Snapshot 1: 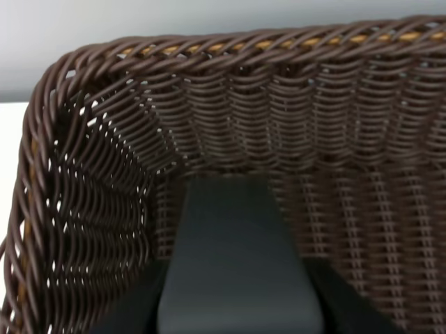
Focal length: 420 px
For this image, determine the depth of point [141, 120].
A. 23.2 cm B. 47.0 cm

A. 23.2 cm

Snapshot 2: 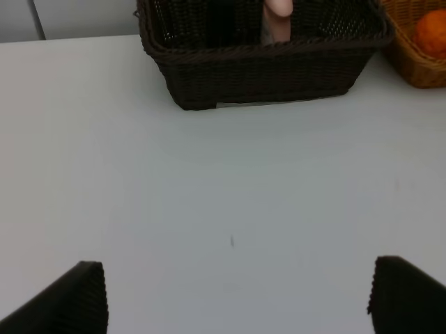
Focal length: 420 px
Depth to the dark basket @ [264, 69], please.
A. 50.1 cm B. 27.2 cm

A. 50.1 cm

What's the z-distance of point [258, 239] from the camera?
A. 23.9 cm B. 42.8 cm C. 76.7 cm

B. 42.8 cm

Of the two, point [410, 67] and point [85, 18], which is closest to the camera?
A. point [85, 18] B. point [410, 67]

B. point [410, 67]

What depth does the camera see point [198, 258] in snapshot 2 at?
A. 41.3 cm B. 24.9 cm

A. 41.3 cm

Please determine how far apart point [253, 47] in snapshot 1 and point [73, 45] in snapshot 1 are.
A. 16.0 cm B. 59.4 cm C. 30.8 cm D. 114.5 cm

A. 16.0 cm

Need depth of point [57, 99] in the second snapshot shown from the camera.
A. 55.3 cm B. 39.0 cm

A. 55.3 cm

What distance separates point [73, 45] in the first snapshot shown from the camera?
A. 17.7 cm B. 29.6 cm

B. 29.6 cm

